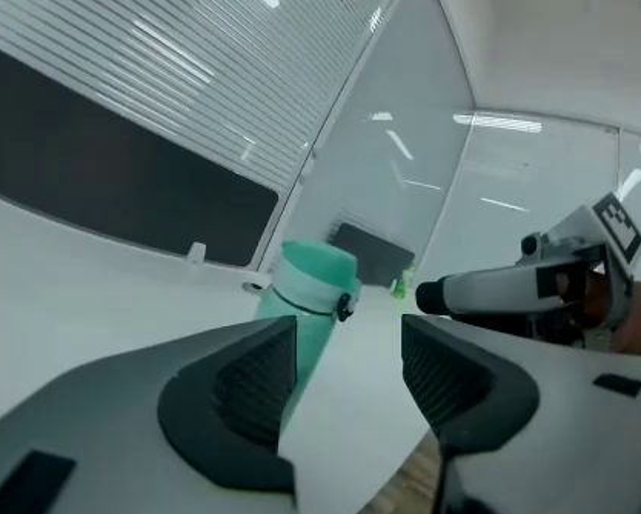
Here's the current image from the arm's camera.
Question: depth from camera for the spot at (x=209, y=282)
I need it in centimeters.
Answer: That's 53.0 centimeters.

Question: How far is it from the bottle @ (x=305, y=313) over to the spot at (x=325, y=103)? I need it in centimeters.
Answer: Just about 70.5 centimeters.

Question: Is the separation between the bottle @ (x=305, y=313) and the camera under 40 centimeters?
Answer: yep

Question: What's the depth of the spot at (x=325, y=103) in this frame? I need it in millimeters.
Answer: Roughly 635 millimeters.

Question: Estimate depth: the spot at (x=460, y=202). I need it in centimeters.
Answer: Close to 148.4 centimeters.

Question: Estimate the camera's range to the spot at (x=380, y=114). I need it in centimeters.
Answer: Approximately 80.0 centimeters.

